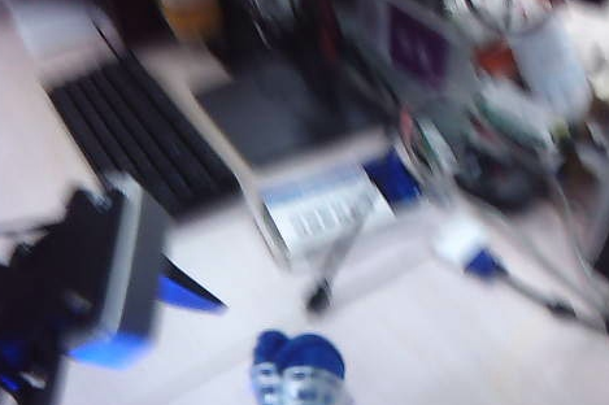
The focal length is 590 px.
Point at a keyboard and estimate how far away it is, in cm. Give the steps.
Pixel: (126, 125)
Endpoints: (99, 177), (179, 111)
Size in pixels = √((179 - 99)² + (177 - 111)²) = 104 px
True size ≈ 13.9 cm
Distance = focal length × true size / size in pixels = 590 × 13.9 / 104 = 78.9 cm
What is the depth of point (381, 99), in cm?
84.8
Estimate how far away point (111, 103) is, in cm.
81.7
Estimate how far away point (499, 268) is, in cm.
64.6
